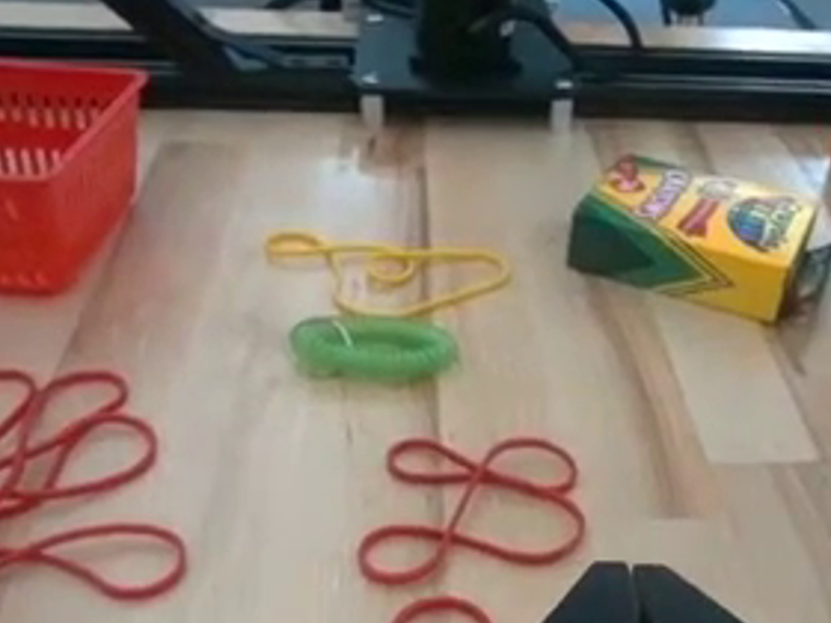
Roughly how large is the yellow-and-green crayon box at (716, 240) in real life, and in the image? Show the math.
Real span ≈ 11.3 cm
Edge pixels: (583, 204), (829, 271)
Span in pixels = √((829 - 583)² + (271 - 204)²) = 255 px
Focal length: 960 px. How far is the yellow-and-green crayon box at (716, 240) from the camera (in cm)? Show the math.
Distance from the camera = focal length × real span / span in pixels = 960 × 11.3 / 255 = 42.5 cm
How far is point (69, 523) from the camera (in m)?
0.293
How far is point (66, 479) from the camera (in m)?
0.308
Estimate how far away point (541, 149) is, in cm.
53.4
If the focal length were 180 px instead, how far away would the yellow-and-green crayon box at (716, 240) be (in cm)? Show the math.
Distance from the camera = focal length × real span / span in pixels = 180 × 11.3 / 255 = 8.0 cm
